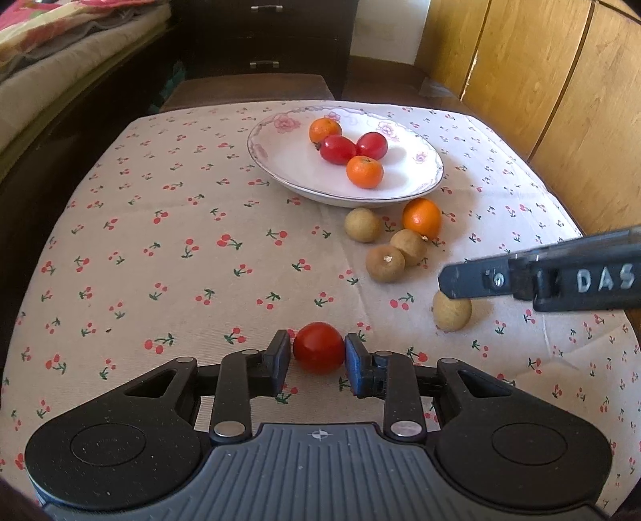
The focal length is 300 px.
**Question:** Is distance camera to the spot at pixel 464,110 smaller than 130cm?
**Answer:** Yes

**Question:** What's the depth to the spot at pixel 280,257?
**Answer:** 21.0cm

**Question:** Estimate depth: the spot at pixel 150,188.
**Answer:** 24.1cm

